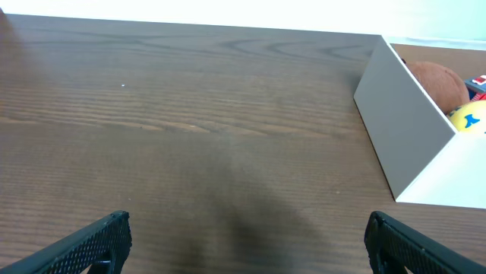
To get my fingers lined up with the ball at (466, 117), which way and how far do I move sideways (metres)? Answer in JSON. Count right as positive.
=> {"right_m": 0.200}
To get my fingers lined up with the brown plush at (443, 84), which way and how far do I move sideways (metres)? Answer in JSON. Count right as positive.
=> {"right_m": 0.214}
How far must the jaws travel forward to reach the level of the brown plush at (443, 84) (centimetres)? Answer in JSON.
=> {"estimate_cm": 19.1}
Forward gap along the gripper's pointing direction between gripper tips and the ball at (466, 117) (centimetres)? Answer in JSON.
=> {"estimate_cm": 13.5}
